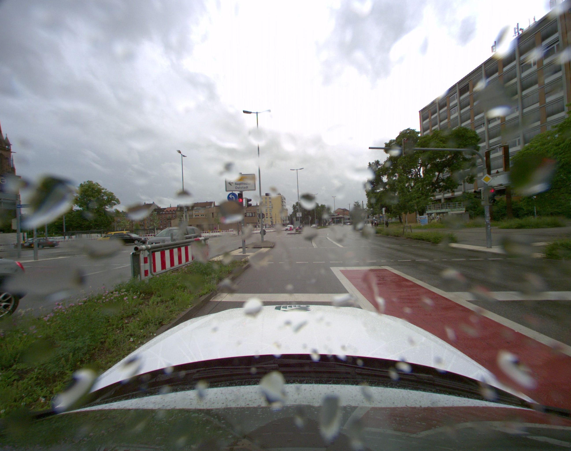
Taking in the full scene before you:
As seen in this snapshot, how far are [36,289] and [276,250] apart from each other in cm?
1012

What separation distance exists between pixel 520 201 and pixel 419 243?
6.19m

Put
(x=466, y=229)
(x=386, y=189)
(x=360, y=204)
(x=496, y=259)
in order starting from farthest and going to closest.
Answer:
(x=360, y=204)
(x=386, y=189)
(x=466, y=229)
(x=496, y=259)

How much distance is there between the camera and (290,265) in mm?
8232

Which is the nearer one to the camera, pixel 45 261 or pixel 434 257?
pixel 45 261

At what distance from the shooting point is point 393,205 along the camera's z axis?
21.3 m

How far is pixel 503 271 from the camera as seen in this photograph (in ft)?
20.6

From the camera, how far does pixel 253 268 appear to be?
7836 millimetres

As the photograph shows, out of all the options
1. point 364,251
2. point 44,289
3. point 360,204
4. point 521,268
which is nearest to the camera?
point 44,289

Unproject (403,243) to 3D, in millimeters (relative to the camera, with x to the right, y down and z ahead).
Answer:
(8670, 1407, 16254)

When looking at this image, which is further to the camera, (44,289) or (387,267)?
(387,267)

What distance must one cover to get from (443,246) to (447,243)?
30cm

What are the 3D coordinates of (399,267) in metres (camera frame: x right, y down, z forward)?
(3.83, 1.47, 7.43)

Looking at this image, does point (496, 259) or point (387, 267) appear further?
point (496, 259)

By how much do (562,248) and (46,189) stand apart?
105976mm

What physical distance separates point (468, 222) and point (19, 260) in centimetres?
3783

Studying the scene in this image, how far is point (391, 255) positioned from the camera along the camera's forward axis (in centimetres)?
1012

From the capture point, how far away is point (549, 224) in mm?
19389

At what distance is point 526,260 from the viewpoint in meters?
7.78

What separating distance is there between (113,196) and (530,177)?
100508 millimetres

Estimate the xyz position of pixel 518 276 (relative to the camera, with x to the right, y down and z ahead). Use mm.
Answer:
(6047, 1368, 5655)

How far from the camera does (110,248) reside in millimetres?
24332

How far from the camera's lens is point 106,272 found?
26.1ft
